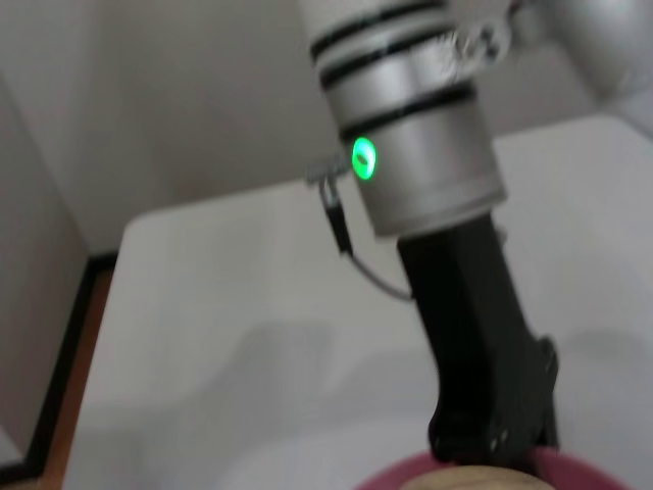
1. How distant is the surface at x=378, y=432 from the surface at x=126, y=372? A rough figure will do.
226 mm.
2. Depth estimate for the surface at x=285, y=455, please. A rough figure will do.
418 mm.
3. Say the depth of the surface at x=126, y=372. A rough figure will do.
518 mm.
